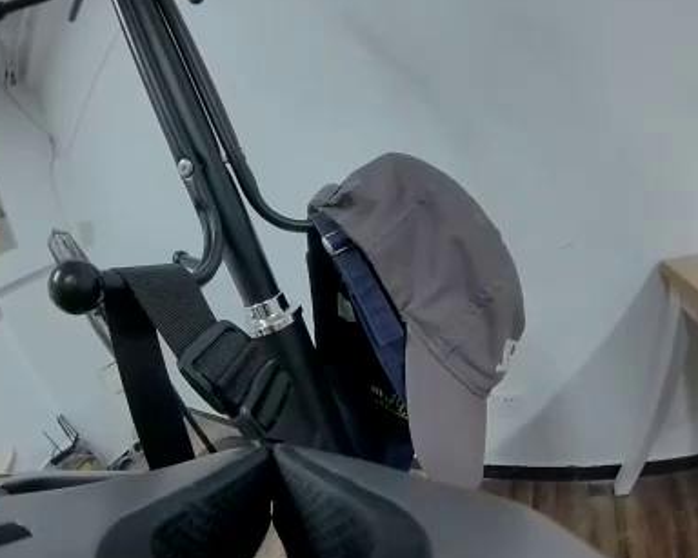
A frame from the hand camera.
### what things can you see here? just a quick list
coat rack, caps, black strap with buckles, wooden table, gripper

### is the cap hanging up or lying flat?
hanging up

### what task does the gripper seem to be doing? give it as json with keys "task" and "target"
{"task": "reaching toward a rack, maybe to take or hang something", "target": "likely the cap or the black strap"}

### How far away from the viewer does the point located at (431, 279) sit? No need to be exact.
19 centimetres

